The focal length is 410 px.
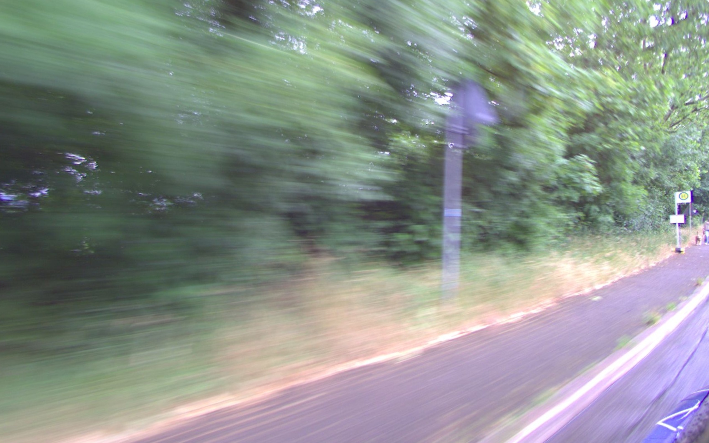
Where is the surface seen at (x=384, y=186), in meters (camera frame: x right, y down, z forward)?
(0.53, -0.60, 7.50)

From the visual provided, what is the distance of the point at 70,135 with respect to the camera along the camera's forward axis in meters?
2.85

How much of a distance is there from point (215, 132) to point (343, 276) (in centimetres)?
358

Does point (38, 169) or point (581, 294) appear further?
point (581, 294)

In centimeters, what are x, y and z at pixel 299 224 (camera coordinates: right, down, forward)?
(-86, 4, 643)

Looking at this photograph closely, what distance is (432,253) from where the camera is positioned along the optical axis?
24.9 ft

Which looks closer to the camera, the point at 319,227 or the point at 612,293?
the point at 319,227

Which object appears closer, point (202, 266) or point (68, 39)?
point (68, 39)

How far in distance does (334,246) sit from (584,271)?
4996 millimetres

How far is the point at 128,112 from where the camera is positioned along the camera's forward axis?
2401 millimetres

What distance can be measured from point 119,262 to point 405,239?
5140mm

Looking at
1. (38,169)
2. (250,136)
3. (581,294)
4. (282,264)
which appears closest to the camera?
(250,136)

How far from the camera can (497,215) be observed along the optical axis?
318 inches

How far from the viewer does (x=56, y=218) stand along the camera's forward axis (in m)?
2.95

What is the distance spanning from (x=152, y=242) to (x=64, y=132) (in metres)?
1.22

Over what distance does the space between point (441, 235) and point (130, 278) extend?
535 cm

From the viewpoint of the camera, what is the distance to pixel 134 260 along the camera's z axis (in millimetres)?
3632

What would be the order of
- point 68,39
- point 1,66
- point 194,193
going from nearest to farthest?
point 1,66 < point 68,39 < point 194,193

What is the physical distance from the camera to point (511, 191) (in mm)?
10292

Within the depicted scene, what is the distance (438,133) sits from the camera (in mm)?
6500

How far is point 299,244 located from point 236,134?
11.8ft

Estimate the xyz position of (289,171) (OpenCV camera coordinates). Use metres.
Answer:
(-0.64, -0.47, 4.07)

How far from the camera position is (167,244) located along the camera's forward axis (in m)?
3.69
